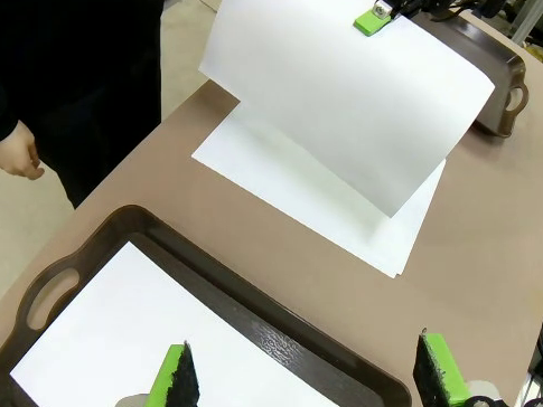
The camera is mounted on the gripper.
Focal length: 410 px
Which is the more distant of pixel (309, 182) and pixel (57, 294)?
pixel (309, 182)
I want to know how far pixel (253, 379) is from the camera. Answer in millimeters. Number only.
391
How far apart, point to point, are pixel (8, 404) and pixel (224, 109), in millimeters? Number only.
464
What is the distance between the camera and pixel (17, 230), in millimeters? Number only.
1334
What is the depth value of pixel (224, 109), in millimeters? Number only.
551
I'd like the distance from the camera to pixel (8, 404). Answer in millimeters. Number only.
332
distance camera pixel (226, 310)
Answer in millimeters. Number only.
421
